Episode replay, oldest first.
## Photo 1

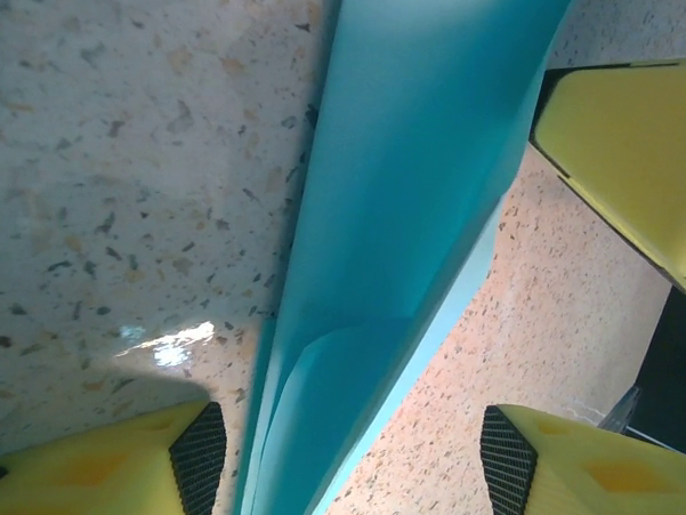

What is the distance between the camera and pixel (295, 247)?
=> 9.3cm
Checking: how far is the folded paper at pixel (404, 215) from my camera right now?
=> 11.1cm
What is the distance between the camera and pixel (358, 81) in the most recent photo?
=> 9.0cm
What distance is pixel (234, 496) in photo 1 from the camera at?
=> 10.6cm
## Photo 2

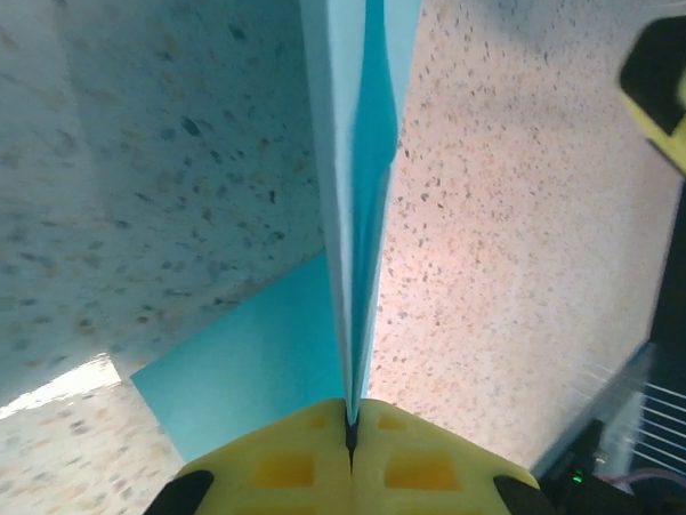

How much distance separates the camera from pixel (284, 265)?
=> 13.5cm
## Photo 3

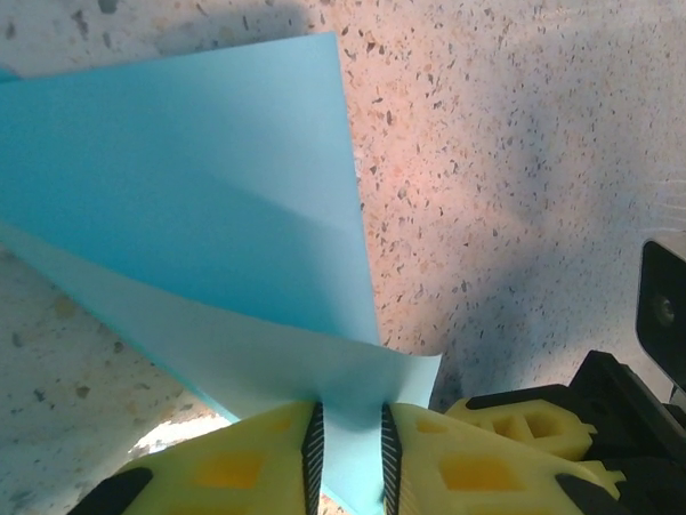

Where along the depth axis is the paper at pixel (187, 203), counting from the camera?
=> 8.4cm
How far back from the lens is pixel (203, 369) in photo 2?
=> 12.4cm
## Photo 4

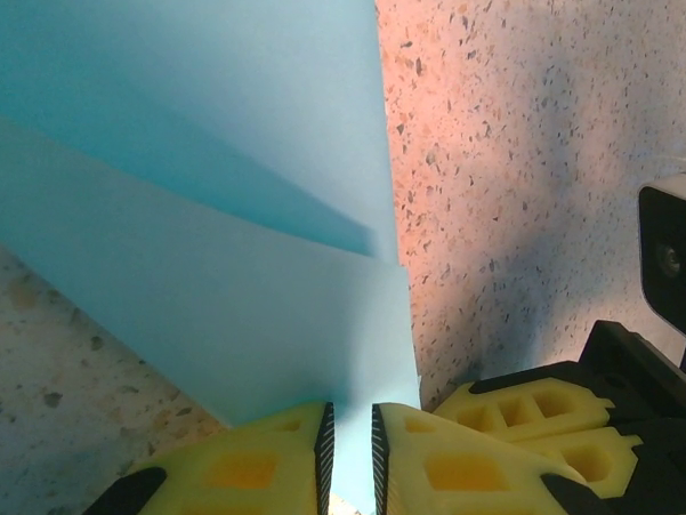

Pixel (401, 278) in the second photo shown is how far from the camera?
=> 17.6cm
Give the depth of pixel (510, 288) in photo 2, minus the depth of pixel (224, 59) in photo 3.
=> 16.1cm
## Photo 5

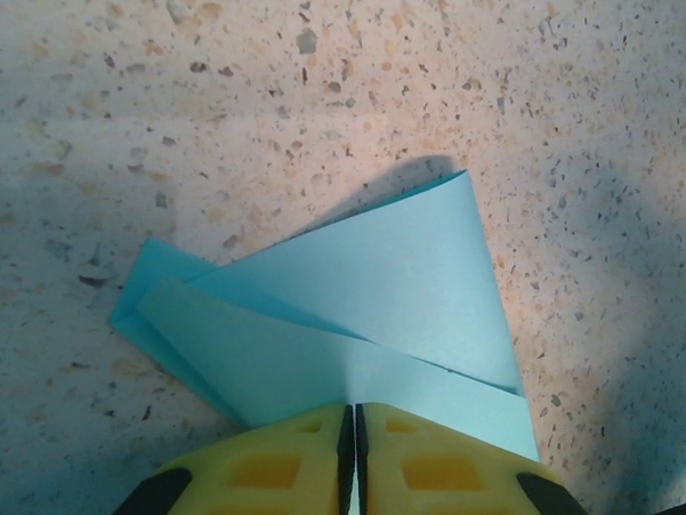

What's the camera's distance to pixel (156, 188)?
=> 7.5cm
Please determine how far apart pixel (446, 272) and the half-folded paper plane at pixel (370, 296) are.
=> 2.1cm
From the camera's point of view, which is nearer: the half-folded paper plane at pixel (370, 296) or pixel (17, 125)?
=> pixel (17, 125)
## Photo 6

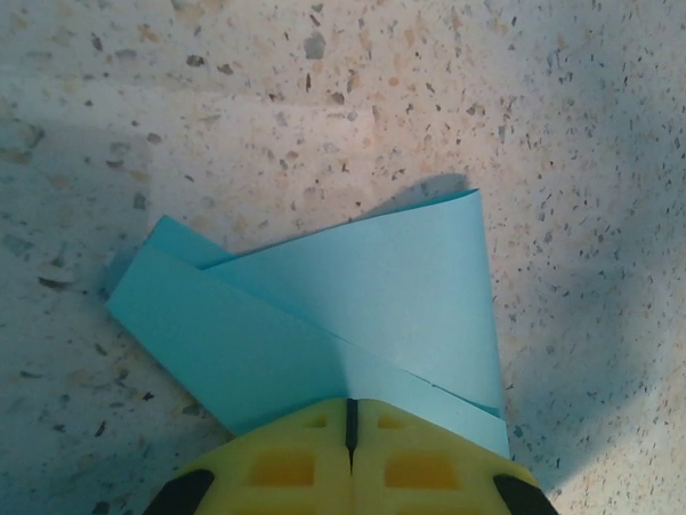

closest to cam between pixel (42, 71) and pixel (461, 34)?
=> pixel (42, 71)
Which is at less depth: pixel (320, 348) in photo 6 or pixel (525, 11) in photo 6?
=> pixel (320, 348) in photo 6
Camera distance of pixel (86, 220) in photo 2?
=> 9.5cm
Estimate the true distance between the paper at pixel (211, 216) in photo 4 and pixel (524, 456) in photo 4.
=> 6.0cm
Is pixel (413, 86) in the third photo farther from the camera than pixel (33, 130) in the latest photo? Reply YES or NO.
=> YES
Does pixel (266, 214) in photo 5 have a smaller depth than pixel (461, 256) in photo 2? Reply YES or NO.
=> YES
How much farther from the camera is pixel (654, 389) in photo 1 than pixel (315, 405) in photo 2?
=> 47.7cm
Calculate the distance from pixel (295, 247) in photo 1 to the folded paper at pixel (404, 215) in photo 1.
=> 3.2cm
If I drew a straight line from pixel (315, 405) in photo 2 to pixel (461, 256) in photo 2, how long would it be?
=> 13.6cm
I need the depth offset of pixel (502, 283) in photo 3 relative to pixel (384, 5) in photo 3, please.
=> 7.4cm
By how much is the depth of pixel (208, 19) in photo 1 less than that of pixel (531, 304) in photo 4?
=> 11.1cm
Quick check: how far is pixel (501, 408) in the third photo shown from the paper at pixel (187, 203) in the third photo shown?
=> 12.2cm
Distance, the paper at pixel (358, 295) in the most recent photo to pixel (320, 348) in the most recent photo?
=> 1.4cm
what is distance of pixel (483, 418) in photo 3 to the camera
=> 14.7cm
